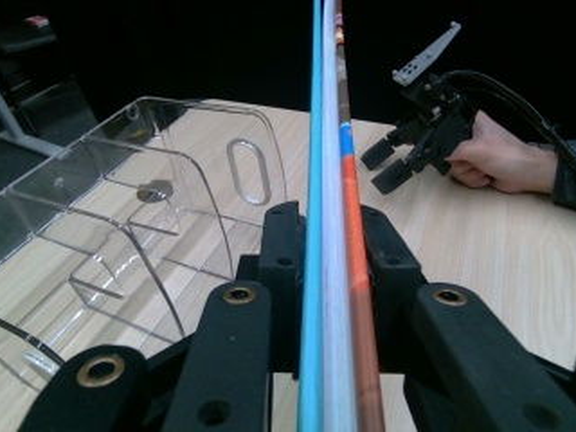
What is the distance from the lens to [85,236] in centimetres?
32.2

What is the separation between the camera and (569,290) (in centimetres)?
35.1

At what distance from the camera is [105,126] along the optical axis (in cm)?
34.6

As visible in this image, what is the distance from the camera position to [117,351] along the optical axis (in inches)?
2.47

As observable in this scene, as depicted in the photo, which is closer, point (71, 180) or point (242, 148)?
point (71, 180)

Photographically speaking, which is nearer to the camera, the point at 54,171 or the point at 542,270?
the point at 54,171

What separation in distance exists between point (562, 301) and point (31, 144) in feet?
6.82

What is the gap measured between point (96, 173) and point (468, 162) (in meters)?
0.39

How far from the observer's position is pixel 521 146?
426 mm

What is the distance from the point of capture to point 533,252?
38.7 centimetres

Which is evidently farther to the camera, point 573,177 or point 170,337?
point 573,177

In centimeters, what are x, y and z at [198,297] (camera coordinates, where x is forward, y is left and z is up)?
(37.1, 8.5, -7.8)

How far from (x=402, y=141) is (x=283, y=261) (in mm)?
425

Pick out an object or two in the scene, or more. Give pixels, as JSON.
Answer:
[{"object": "book", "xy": [335, 162]}, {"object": "clear rack", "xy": [114, 207]}]

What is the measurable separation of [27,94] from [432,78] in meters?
2.54

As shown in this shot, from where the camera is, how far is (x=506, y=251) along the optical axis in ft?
1.28

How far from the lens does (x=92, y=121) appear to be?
200.2 cm

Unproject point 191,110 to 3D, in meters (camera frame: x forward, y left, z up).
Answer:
(0.375, 0.093, 0.102)
